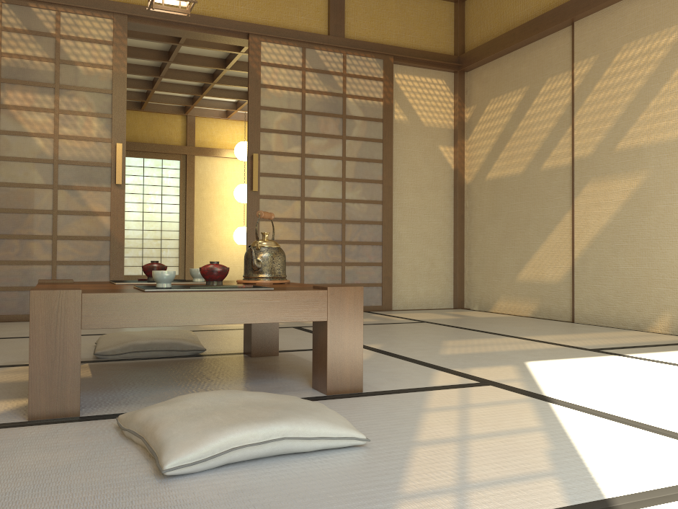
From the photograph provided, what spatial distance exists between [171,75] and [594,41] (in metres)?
5.85

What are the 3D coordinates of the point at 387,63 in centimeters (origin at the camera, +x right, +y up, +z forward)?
(43, 169, 563)

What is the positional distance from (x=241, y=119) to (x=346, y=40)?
19.6ft

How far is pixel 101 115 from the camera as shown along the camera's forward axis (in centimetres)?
467

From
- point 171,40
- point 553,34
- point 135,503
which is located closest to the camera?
point 135,503

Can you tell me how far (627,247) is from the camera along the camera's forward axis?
169 inches

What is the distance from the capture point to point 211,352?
2992 mm

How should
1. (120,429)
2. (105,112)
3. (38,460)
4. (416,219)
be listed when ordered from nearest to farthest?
(38,460) → (120,429) → (105,112) → (416,219)

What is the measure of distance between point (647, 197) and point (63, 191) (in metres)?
4.00

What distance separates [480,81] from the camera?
5829 millimetres

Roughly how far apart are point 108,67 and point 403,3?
2.71 meters

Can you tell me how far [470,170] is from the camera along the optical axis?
5.97 metres

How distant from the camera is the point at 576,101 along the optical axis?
4.72 meters

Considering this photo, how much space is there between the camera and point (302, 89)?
5305 mm

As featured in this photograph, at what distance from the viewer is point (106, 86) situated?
4.68m

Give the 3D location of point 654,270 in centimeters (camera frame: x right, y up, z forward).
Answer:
(202, -10, 410)

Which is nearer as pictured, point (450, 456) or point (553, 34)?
point (450, 456)

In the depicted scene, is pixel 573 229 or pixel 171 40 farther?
pixel 171 40

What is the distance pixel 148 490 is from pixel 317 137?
4.40 m

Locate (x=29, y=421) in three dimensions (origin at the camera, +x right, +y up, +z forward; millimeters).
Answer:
(-827, -446, 1710)

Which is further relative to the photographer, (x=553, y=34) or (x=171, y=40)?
(x=171, y=40)

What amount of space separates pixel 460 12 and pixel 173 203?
20.9 feet

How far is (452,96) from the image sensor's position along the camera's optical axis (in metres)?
6.03
